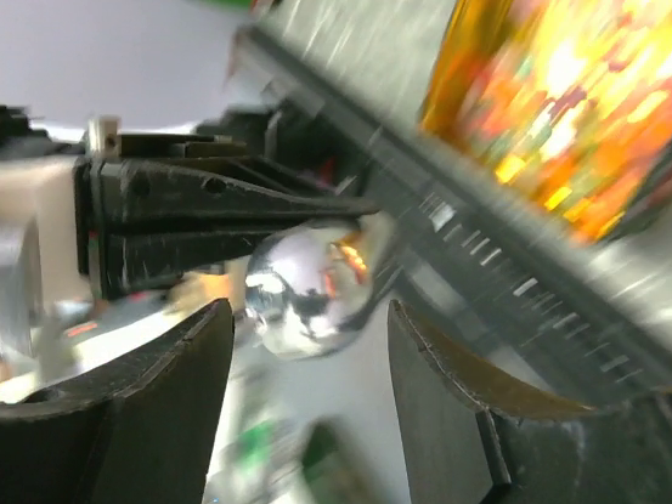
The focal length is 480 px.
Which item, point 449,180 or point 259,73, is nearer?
point 449,180

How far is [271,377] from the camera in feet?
2.607

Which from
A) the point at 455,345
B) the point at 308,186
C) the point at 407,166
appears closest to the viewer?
the point at 455,345

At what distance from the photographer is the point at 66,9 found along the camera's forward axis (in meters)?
0.603

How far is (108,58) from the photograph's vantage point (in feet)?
2.186

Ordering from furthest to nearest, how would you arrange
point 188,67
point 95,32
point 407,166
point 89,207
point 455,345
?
point 188,67 > point 95,32 > point 407,166 > point 89,207 > point 455,345

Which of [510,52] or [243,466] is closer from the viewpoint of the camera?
[510,52]

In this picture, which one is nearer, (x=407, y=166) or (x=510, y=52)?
(x=510, y=52)

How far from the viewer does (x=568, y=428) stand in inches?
1.66

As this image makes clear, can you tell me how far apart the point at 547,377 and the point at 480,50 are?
253mm

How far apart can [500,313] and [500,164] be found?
0.400ft

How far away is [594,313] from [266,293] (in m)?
0.248

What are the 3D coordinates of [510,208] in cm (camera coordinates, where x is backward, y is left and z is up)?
(-37.8, -13.7, 3.4)

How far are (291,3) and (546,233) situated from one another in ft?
1.470

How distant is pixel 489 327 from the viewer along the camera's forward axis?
1.329 feet

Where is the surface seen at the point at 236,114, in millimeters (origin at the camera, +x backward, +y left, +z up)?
(-501, 105, 145)

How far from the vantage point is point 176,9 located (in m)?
0.674

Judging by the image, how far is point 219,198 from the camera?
0.211 meters

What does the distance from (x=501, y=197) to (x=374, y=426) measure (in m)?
0.320

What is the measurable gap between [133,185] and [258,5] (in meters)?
0.513

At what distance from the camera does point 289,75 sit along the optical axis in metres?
0.629

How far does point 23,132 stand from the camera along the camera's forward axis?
0.277 meters

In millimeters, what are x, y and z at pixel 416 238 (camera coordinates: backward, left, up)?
(-466, -78, 13)
